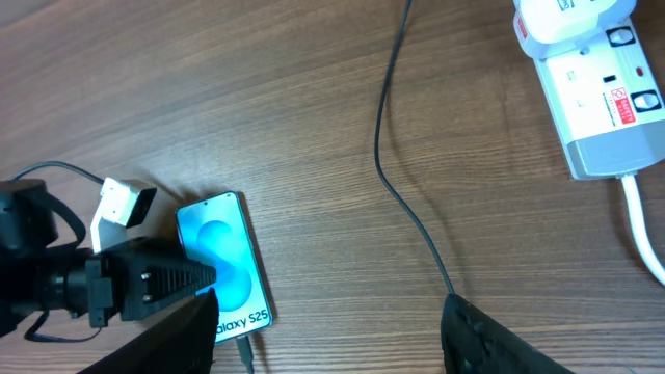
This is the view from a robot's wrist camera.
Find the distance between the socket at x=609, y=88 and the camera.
9.9 inches

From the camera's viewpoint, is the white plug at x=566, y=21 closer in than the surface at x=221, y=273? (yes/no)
yes

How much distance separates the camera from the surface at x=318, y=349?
12.6 inches

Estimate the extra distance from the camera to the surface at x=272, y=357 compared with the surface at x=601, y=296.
2.9 inches

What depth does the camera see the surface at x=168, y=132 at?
15.9 inches

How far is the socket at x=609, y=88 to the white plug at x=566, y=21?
2.4 inches

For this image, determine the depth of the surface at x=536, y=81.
11.4 inches

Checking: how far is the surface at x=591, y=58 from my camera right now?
10.0 inches

